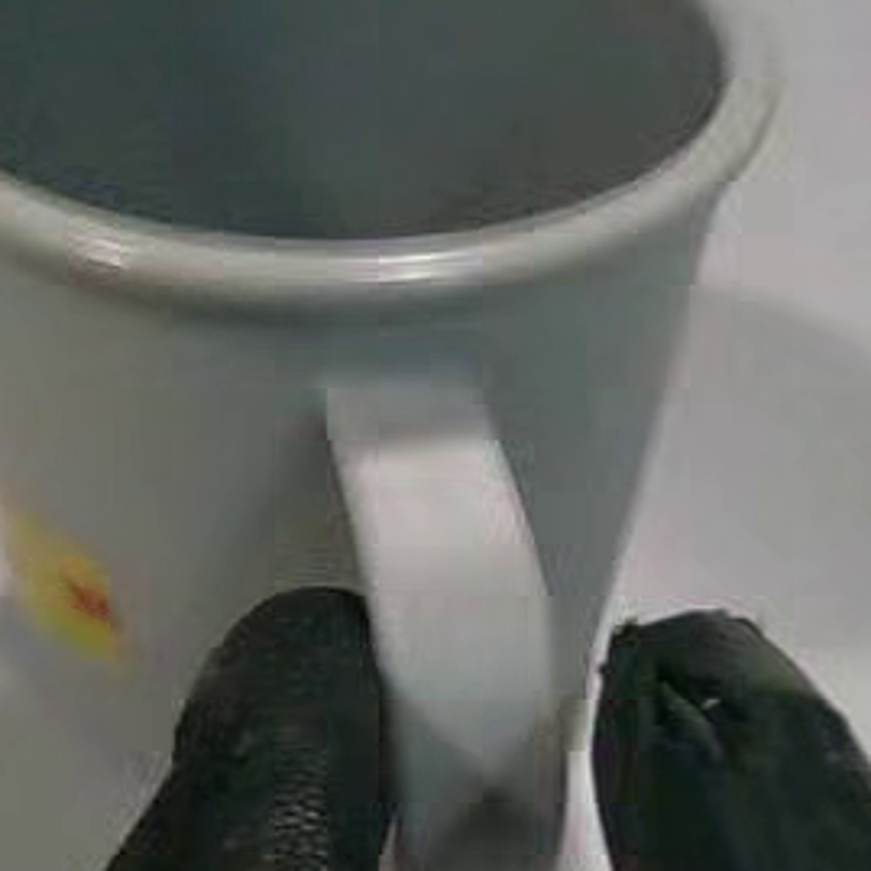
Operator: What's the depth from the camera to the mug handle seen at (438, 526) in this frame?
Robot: Approx. 88 mm.
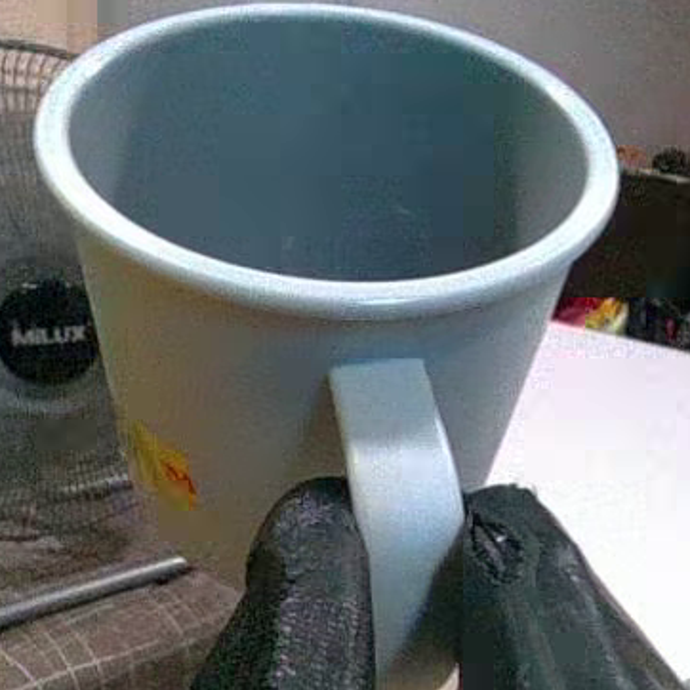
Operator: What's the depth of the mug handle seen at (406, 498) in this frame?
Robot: Approx. 84 mm.
